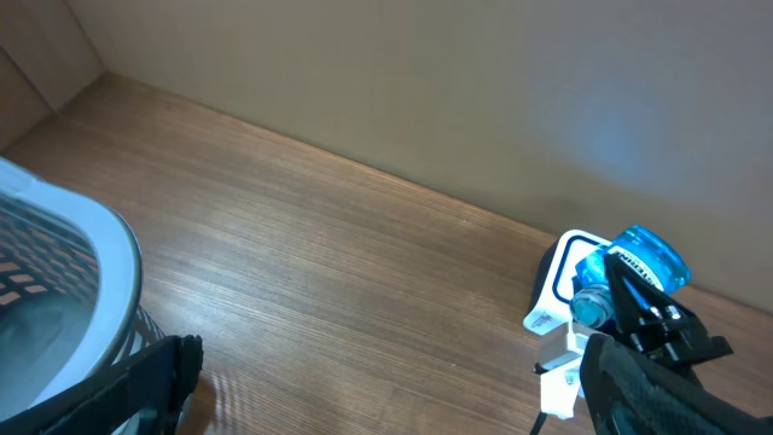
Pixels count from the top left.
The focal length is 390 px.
Input: Along the approach direction, how far must the gripper still advance to reach the blue liquid bottle at (647, 254)? Answer in m.
Output: 0.252 m.
Input: Compute the lateral displacement of the blue liquid bottle at (647, 254) from the center of the fingertips. Answer in m.
Output: 0.253 m right.
